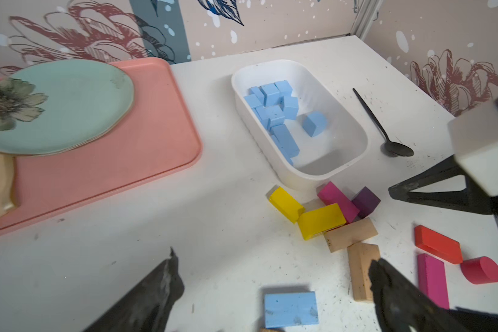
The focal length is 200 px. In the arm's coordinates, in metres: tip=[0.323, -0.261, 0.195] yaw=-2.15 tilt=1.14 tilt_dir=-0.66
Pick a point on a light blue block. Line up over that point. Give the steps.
Light blue block: at (289, 309)
Where the gripper would land: (244, 300)
Gap right in the picture ≈ 0.048 m
Gap up in the picture ≈ -0.008 m
Picture right, in the arm's axes = (cos(yaw), sin(yaw)) = (cos(-2.15), sin(-2.15)) = (-0.547, -0.837)
Picture up, in the arm's axes = (-sin(yaw), cos(yaw)) = (0.837, -0.547)
Move = gap right * picture right + gap up * picture up = 0.048 * (-0.547, -0.837) + (-0.008) * (0.837, -0.547) = (-0.033, -0.036) m
Goal = tip + move = (0.323, -0.261) + (-0.033, -0.036) = (0.290, -0.297) m
Distance to move = sqrt((-0.033)^2 + (-0.036)^2) = 0.049 m
Lined up to begin with (within 0.02 m)? 0.049 >= 0.02, so no
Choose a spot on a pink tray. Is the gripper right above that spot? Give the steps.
Pink tray: at (151, 146)
Where the gripper would land: (244, 300)
Gap right in the picture ≈ -0.162 m
Gap up in the picture ≈ 0.188 m
Picture right, in the arm's axes = (cos(yaw), sin(yaw)) = (cos(-2.15), sin(-2.15)) = (-0.547, -0.837)
Picture up, in the arm's axes = (-sin(yaw), cos(yaw)) = (0.837, -0.547)
Move = gap right * picture right + gap up * picture up = -0.162 * (-0.547, -0.837) + 0.188 * (0.837, -0.547) = (0.246, 0.033) m
Goal = tip + move = (0.323, -0.261) + (0.246, 0.033) = (0.569, -0.228) m
Distance to move = sqrt(0.246^2 + 0.033^2) = 0.248 m
Lined up (within 0.02 m)? 0.248 >= 0.02, so no
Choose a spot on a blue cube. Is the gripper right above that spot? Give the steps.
Blue cube: at (281, 131)
Where the gripper would land: (244, 300)
Gap right in the picture ≈ 0.045 m
Gap up in the picture ≈ 0.236 m
Picture right, in the arm's axes = (cos(yaw), sin(yaw)) = (cos(-2.15), sin(-2.15)) = (-0.547, -0.837)
Picture up, in the arm's axes = (-sin(yaw), cos(yaw)) = (0.837, -0.547)
Move = gap right * picture right + gap up * picture up = 0.045 * (-0.547, -0.837) + 0.236 * (0.837, -0.547) = (0.173, -0.167) m
Goal = tip + move = (0.323, -0.261) + (0.173, -0.167) = (0.496, -0.428) m
Distance to move = sqrt(0.173^2 + (-0.167)^2) = 0.240 m
Lined up (within 0.02 m)? 0.240 >= 0.02, so no
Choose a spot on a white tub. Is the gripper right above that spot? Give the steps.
White tub: at (333, 150)
Where the gripper would land: (244, 300)
Gap right in the picture ≈ 0.148 m
Gap up in the picture ≈ 0.221 m
Picture right, in the arm's axes = (cos(yaw), sin(yaw)) = (cos(-2.15), sin(-2.15)) = (-0.547, -0.837)
Picture up, in the arm's axes = (-sin(yaw), cos(yaw)) = (0.837, -0.547)
Move = gap right * picture right + gap up * picture up = 0.148 * (-0.547, -0.837) + 0.221 * (0.837, -0.547) = (0.104, -0.245) m
Goal = tip + move = (0.323, -0.261) + (0.104, -0.245) = (0.427, -0.506) m
Distance to move = sqrt(0.104^2 + (-0.245)^2) = 0.266 m
Lined up (within 0.02 m)? 0.266 >= 0.02, so no
